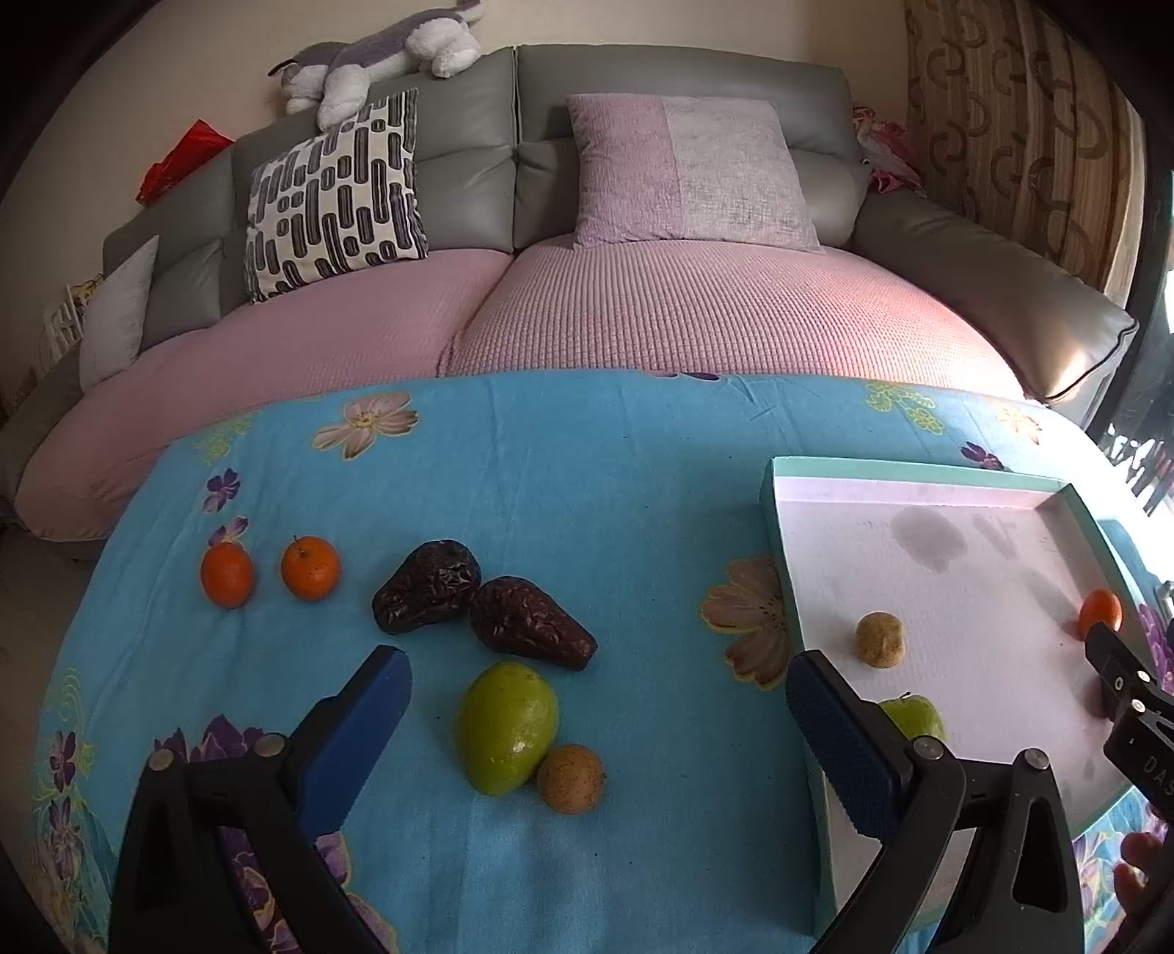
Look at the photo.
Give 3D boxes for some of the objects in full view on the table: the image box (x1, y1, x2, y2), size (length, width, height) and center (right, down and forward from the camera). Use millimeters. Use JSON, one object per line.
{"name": "green mango", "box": [456, 661, 559, 796], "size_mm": [47, 33, 28], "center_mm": [-30, 94, 144]}
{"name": "dark brown dried fruit", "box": [372, 540, 481, 635], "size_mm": [55, 29, 24], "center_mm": [-74, 52, 193]}

